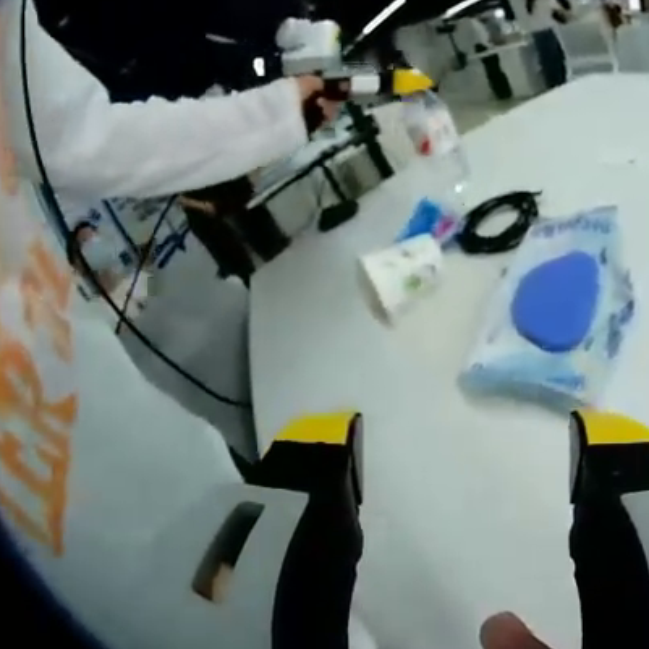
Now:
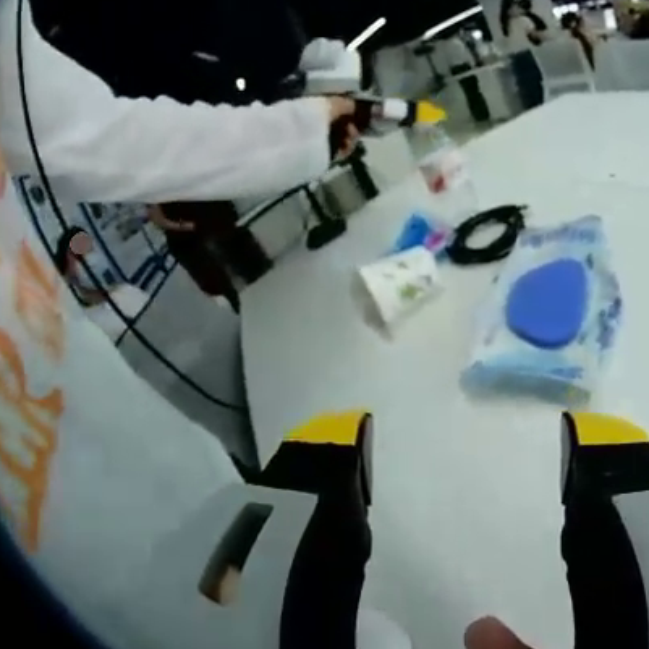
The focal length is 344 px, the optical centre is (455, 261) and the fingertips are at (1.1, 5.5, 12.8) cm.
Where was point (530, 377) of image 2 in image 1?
[532, 383]
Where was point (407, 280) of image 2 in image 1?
[410, 270]
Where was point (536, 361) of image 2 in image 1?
[540, 365]
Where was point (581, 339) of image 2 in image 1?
[588, 344]
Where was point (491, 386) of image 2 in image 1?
[491, 387]
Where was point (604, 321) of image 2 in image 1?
[614, 325]
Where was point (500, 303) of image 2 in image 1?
[507, 299]
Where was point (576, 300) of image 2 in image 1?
[587, 298]
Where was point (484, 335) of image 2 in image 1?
[488, 333]
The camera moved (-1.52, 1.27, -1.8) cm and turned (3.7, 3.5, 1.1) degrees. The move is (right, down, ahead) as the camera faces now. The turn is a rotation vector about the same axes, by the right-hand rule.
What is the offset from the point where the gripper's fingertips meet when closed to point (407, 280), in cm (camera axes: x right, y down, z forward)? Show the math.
Match in image 1: (410, 270)
Lens distortion: small
With the camera's turn undone = (410, 270) rotated by (-3.7, -3.5, -1.1) degrees = (389, 294)
Shift in x = 389 - 407 = -18 px
Pixels from centre = 389 - 455 = -66 px
Depth = (focal length * move right - pixels from centre * move ahead) / shift = (344 * (-1.52) - (-66) * (-1.8)) / (-18) = (-522.88 - 118.8) / (-18) = -641.68 / (-18) = 35.6 cm
Right of the camera = (x - centre x) * depth / focal length = (407 - 455) * 35.6 / 344 = -5.0 cm
Down from the camera = (y - centre y) * depth / focal length = (280 - 261) * 35.6 / 344 = 2.0 cm
From the fingertips = (right, down, depth) - fingertips = (-5.0, 2.0, 35.6) - (1.1, 5.5, 12.8) = (-6.1, -3.5, 22.8) cm
Would the fingertips close on that exact spot? no
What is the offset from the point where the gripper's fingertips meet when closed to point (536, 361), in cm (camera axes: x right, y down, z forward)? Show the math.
Match in image 1: (540, 365)
Lens distortion: small
With the camera's turn undone = (540, 365) rotated by (-3.7, -3.5, -1.1) degrees = (522, 387)
Shift in y = 387 - 361 = 26 px
Pixels from centre = 387 - 261 = 126 px
Depth = (focal length * move down - pixels from centre * move ahead) / shift = (344 * 1.27 - 126 * (-1.8)) / 26 = (436.88 - (-226.8)) / 26 = 663.68 / 26 = 25.5 cm
Right of the camera: about 6.3 cm
Down from the camera: about 7.8 cm
From the fingertips = (right, down, depth) - fingertips = (6.3, 7.8, 25.5) - (1.1, 5.5, 12.8) = (5.2, 2.3, 12.7) cm
Would the fingertips close on that exact spot? no
